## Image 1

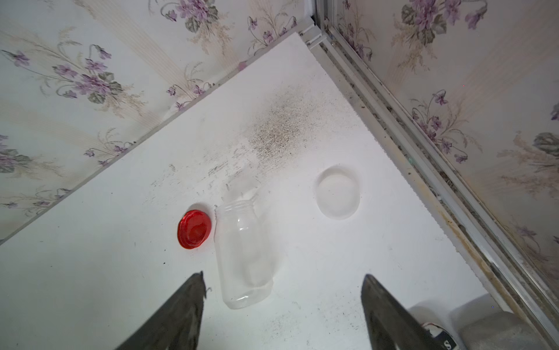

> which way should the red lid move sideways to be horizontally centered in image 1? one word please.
Right.
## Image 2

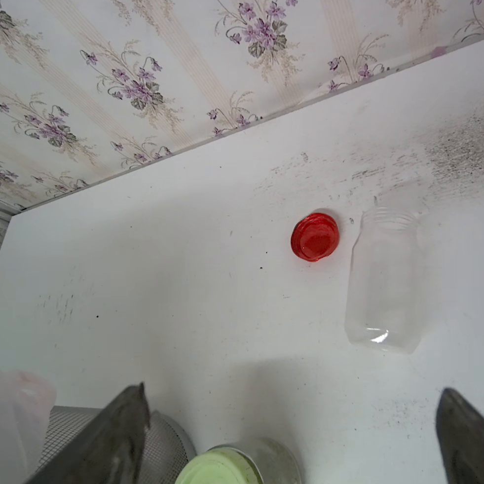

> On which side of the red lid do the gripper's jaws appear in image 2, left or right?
Left.
